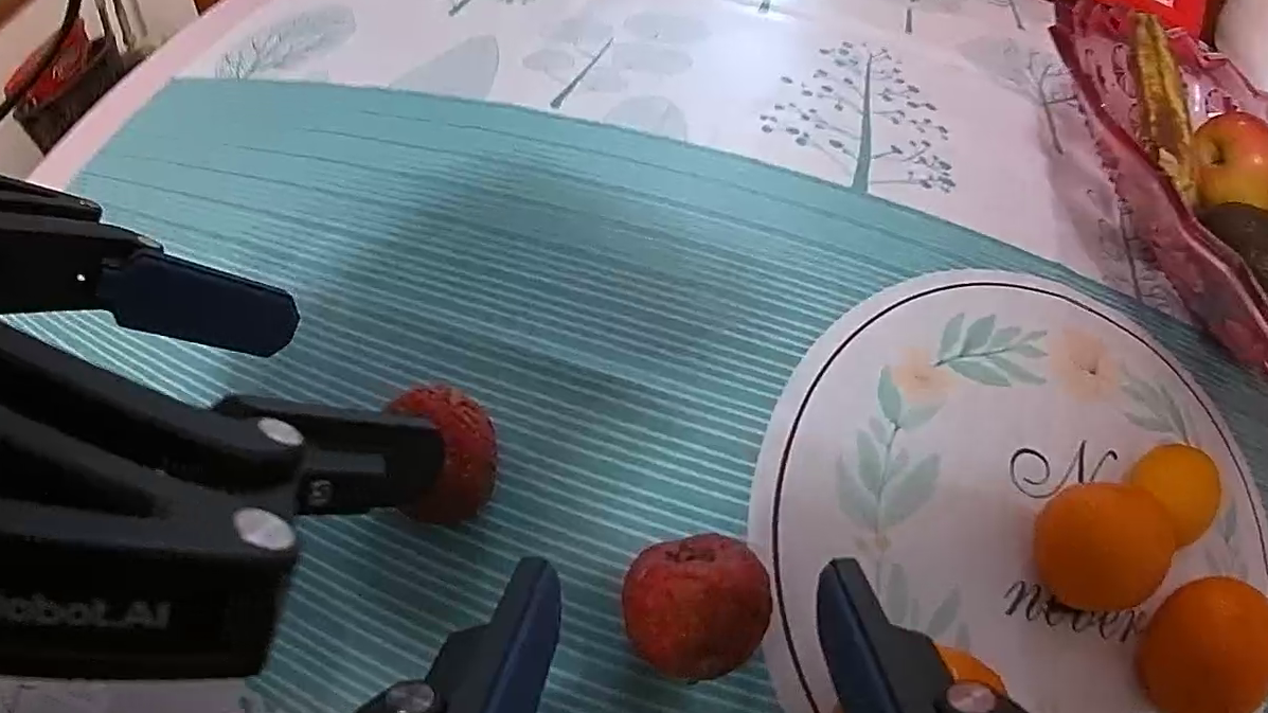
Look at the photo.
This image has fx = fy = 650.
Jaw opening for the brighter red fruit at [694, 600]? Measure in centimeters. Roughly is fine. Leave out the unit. 3
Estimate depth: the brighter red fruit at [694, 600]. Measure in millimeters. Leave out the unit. 123
